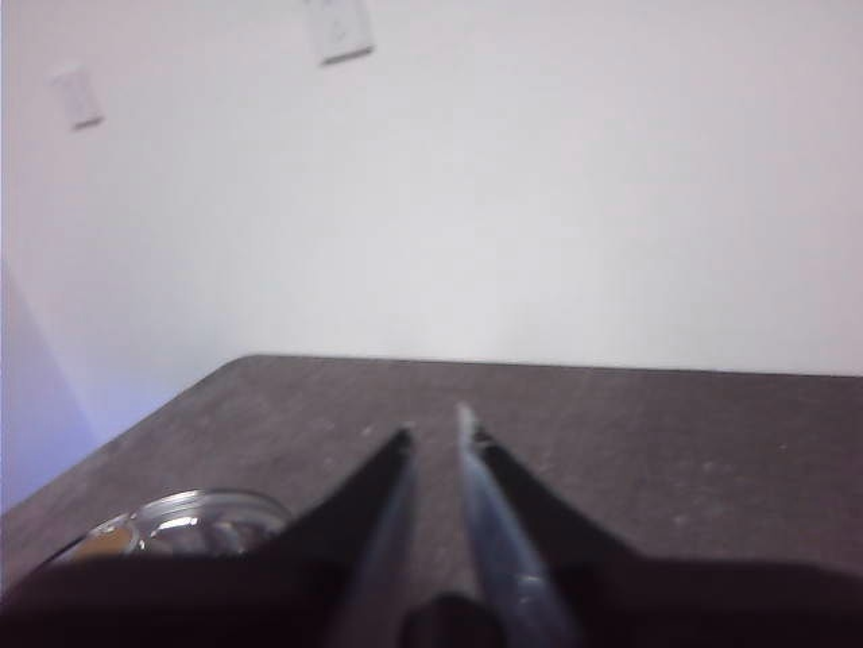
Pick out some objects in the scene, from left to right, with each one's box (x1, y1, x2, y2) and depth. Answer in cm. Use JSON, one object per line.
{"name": "white light switch", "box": [51, 65, 102, 128], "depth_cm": 97.4}
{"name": "silver metal bowl", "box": [53, 490, 291, 562], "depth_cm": 49.9}

